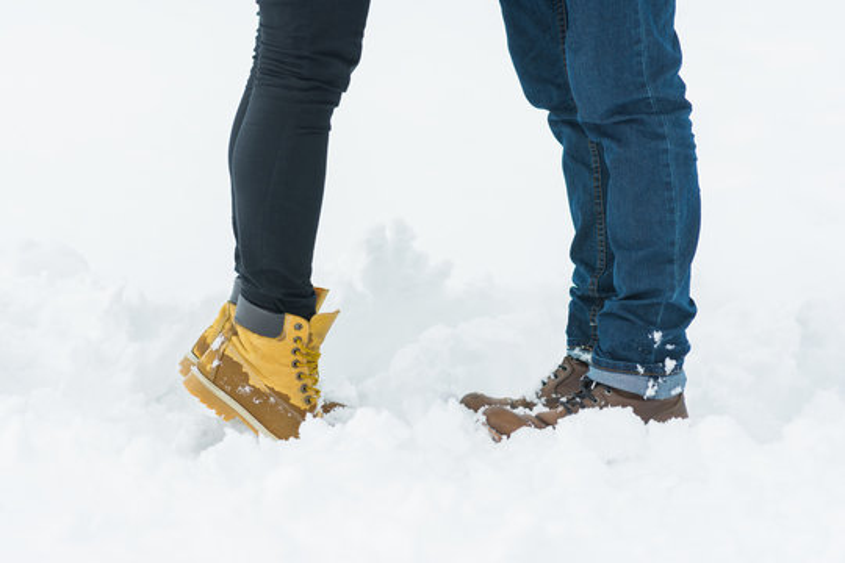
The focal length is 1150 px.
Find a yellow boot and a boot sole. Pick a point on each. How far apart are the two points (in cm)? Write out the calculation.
Yellow boot: at (263, 371), depth ≈ 166.3 cm
Boot sole: at (221, 401), depth ≈ 166.4 cm
Gap in the image plane ≈ 7.5 cm
Depth gap = 166.4 - 166.3 = 0.1 cm
Distance = √(gap in the image plane² + depth gap²) = √(7.5² + 0.1²) = 7.5 cm
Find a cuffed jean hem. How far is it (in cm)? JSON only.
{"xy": [640, 382], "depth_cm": 166.7}
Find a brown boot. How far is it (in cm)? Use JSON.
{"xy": [586, 401], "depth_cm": 168.0}
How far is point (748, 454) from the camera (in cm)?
152.6
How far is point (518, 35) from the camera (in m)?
1.836
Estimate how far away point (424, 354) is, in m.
2.047
